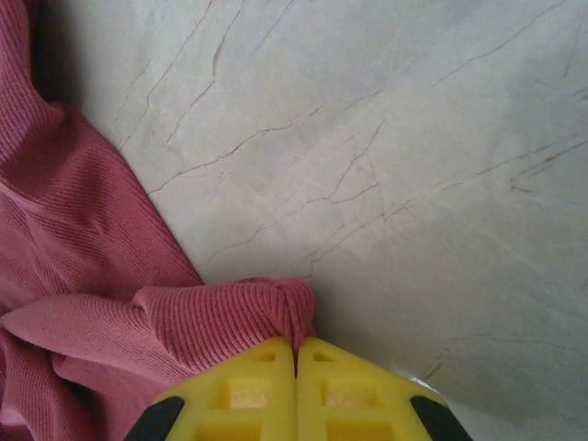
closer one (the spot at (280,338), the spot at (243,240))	the spot at (280,338)
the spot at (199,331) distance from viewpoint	105 mm
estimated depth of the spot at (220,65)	103 mm
